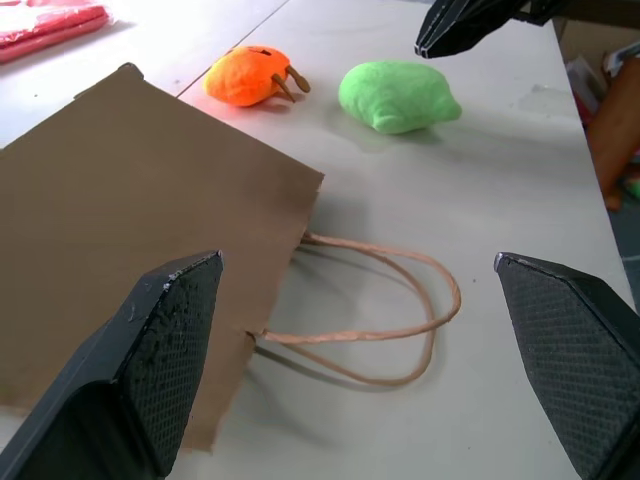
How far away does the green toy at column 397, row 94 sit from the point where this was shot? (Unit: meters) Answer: Depth: 0.33 m.
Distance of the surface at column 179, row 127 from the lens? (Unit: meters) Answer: It's about 0.25 m away.
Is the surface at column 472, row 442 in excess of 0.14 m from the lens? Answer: Yep
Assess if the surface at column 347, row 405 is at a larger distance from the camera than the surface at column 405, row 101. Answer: Nope
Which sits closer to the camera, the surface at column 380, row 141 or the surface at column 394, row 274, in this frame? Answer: Closer: the surface at column 394, row 274
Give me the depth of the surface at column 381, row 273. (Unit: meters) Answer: Depth: 0.25 m.
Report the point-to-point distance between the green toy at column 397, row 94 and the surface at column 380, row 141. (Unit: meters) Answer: It comes to 0.04 m.
